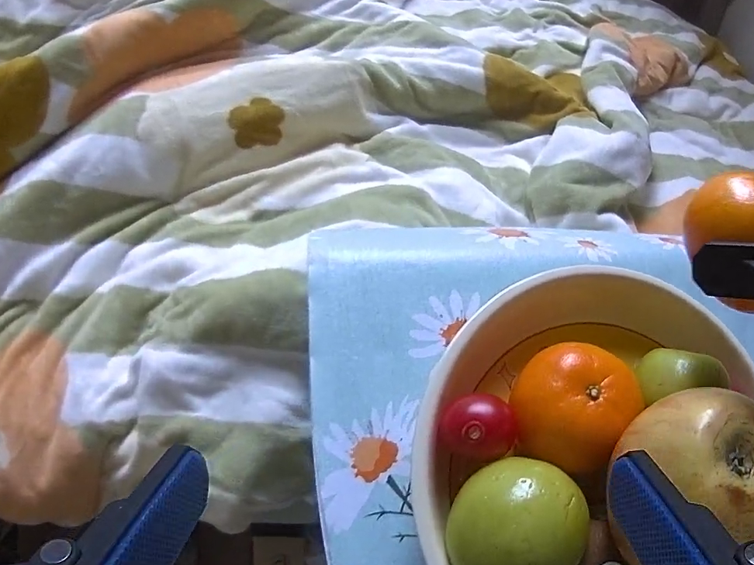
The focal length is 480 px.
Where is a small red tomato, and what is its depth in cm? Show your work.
Position in the image: (475, 426)
Edges: (437, 426), (517, 426)
Span in pixels = 517 − 437 = 80 px
Physical span ≈ 3.1 cm
Distance = focal length × physical span / span in pixels = 480 × 3.1 / 80 = 18.6 cm
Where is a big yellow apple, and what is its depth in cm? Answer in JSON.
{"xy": [717, 443], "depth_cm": 12.0}
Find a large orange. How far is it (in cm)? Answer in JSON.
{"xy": [734, 205], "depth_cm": 14.3}
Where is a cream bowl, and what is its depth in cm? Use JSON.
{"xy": [622, 311], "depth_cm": 23.2}
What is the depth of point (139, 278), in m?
0.42
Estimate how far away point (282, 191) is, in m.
0.50
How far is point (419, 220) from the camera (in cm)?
42.6
